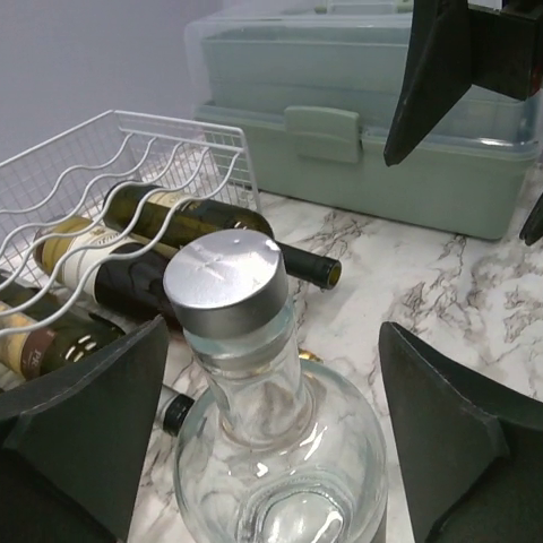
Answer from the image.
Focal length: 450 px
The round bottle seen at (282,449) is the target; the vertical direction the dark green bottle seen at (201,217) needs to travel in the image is down.
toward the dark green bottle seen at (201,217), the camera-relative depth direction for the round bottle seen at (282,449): farther
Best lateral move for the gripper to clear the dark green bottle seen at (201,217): right.
